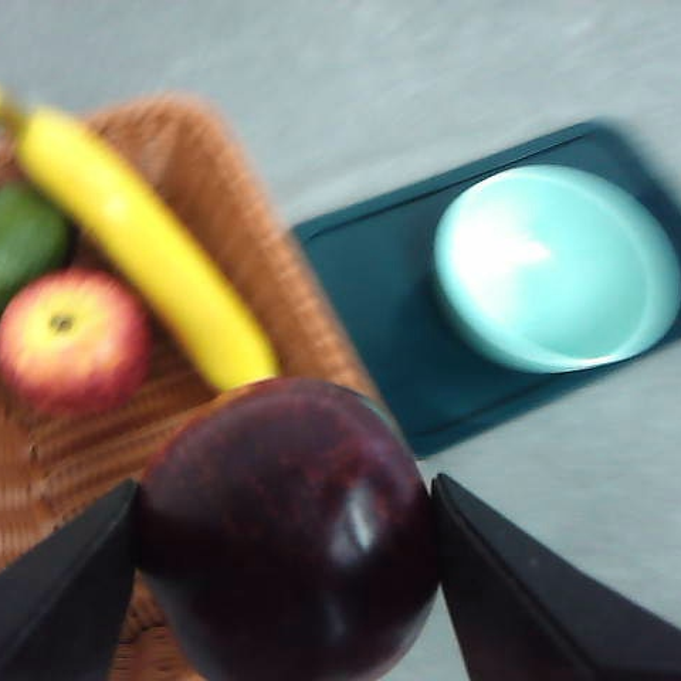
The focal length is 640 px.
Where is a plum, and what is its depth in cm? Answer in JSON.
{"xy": [291, 529], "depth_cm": 10.0}
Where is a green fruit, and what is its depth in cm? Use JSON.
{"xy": [2, 251], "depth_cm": 31.6}
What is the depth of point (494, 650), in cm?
9.2
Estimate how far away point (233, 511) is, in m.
0.103
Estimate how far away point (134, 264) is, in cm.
32.6
